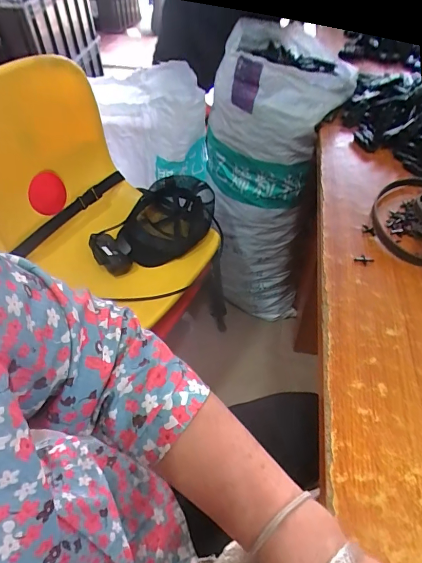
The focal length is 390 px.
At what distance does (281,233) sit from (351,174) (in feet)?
1.100

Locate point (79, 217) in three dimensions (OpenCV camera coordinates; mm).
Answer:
(-276, -134, 819)

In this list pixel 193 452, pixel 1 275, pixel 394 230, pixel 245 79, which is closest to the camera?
pixel 1 275

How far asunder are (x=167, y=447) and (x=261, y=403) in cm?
24.3

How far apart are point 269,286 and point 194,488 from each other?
2.899 feet

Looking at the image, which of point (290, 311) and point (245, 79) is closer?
point (245, 79)

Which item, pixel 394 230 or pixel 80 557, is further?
pixel 394 230

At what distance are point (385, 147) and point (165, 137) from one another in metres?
0.491

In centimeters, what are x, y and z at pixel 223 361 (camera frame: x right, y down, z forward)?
(3.8, 25.1, 123.0)

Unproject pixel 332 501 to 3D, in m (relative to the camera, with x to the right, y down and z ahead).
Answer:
(0.096, 0.173, 0.309)

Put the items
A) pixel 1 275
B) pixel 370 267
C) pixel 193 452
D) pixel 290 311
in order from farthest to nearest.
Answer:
pixel 290 311, pixel 370 267, pixel 193 452, pixel 1 275

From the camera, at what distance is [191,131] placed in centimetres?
87.7

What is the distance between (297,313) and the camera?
1167mm

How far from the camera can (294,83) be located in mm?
762

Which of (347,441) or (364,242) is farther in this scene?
(364,242)

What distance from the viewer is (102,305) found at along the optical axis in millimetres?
303

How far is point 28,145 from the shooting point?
86.0 centimetres

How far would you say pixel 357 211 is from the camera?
59.0 centimetres

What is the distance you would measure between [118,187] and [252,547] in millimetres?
776

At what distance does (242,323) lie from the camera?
122.4cm

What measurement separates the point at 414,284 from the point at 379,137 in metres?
0.367

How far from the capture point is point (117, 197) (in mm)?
869

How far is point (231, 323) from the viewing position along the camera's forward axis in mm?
1229
